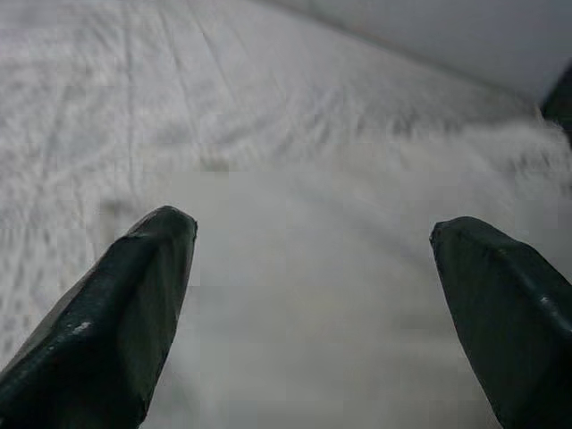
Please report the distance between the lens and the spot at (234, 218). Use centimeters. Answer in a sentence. The distance from the camera to the spot at (234, 218) is 26.4 centimeters.
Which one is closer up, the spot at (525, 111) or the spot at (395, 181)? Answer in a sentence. In the comparison between the spot at (525, 111) and the spot at (395, 181), the closer to the camera is the spot at (395, 181).
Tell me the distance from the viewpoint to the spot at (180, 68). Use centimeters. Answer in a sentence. Relative to the camera, the spot at (180, 68) sits at a depth of 75.6 centimeters.
